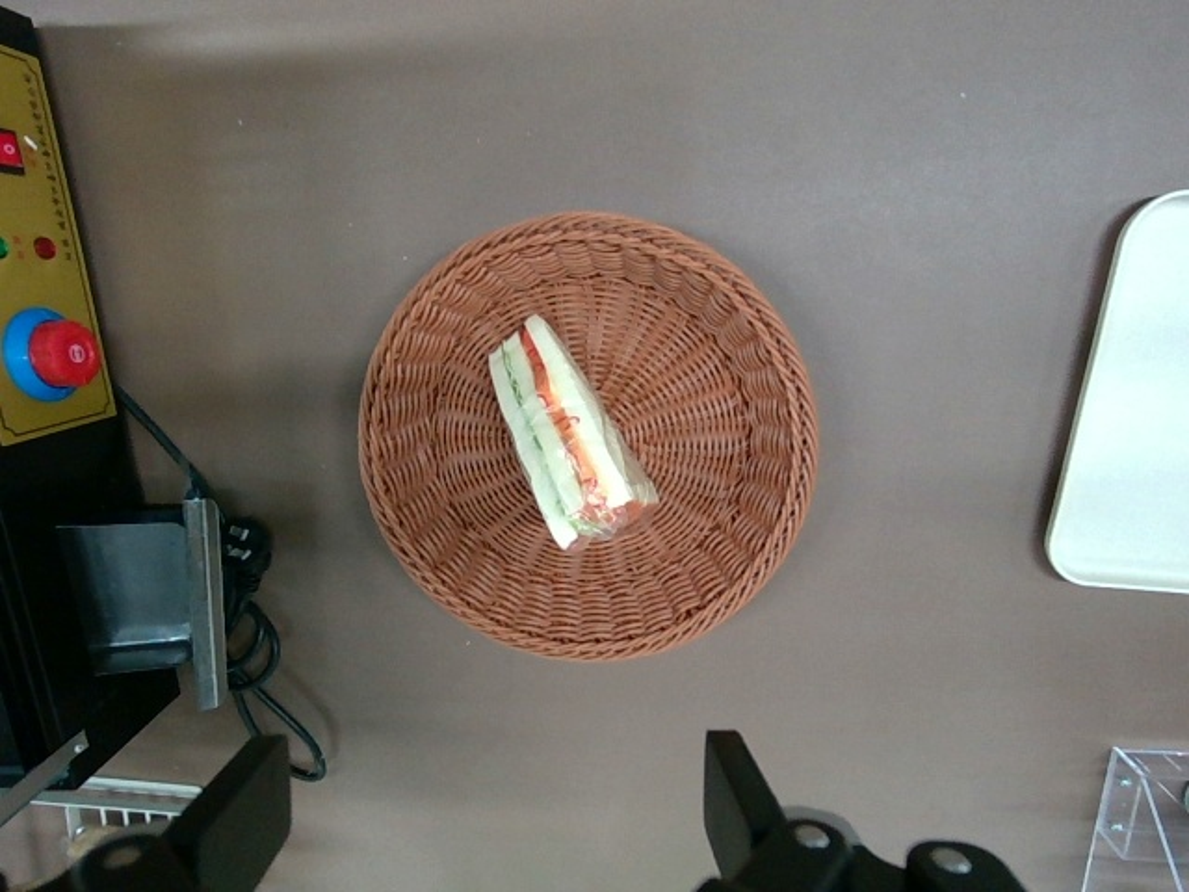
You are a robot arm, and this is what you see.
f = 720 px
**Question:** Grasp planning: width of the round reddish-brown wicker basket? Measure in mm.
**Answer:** 290

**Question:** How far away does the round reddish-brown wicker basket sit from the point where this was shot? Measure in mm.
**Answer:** 435

